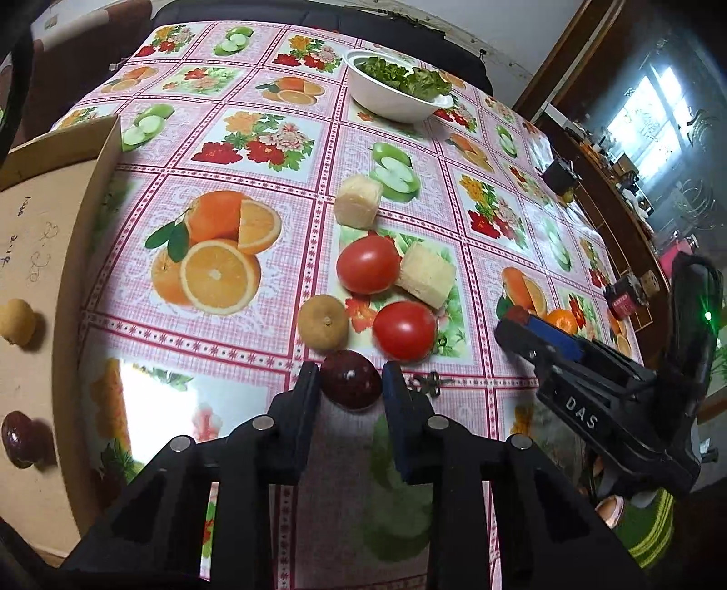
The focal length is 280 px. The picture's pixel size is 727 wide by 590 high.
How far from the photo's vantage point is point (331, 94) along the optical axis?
28.5 cm

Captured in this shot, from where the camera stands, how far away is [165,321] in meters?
0.12

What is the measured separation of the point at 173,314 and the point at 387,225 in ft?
0.50

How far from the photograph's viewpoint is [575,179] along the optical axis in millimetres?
359

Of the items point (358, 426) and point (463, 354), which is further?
point (463, 354)

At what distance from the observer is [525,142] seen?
1.400 ft

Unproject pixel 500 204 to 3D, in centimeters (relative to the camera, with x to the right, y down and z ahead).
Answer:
(17.3, -10.8, 27.7)

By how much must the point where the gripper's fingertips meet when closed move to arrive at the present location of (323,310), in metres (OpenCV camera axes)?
(-0.012, -0.029, 0.000)

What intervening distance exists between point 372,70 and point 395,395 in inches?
13.61

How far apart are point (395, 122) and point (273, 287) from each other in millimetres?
271

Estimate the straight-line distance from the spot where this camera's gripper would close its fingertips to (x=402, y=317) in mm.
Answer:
36

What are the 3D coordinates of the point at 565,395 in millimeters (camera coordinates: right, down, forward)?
(101, 46, 96)

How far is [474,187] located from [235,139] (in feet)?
0.82

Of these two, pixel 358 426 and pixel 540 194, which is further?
pixel 540 194

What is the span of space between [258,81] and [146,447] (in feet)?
1.24

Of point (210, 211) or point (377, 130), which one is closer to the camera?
point (210, 211)

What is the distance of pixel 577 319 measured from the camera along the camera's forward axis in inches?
9.24

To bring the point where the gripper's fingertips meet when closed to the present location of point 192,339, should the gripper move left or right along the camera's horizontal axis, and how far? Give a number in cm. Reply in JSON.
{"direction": "left", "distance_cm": 7.7}

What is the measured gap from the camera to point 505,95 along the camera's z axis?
113.7cm

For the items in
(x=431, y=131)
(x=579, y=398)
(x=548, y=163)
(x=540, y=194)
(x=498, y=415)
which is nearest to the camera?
(x=579, y=398)

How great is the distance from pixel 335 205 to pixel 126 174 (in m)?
0.17

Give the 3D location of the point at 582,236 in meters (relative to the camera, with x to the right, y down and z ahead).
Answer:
(0.384, -0.101, 0.335)

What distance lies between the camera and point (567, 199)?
0.39 metres

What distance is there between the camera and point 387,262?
0.15 meters

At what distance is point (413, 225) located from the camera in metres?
0.21

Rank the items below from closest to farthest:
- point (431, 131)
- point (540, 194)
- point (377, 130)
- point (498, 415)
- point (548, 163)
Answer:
point (498, 415) → point (377, 130) → point (431, 131) → point (540, 194) → point (548, 163)

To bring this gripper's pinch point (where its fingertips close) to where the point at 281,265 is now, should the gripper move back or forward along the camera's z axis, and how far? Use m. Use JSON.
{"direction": "forward", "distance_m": 0.026}
